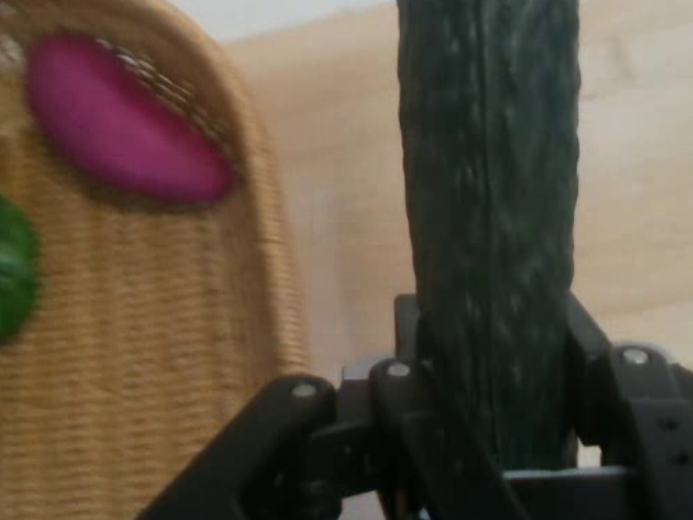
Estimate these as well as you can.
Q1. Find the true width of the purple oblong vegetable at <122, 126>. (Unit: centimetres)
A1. roughly 4.7 centimetres

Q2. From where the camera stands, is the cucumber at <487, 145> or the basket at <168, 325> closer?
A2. the cucumber

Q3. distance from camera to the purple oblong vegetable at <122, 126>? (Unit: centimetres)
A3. roughly 36.2 centimetres

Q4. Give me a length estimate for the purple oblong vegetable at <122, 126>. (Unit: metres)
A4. roughly 0.106 metres

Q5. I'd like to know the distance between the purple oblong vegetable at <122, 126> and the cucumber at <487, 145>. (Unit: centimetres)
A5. roughly 25.2 centimetres

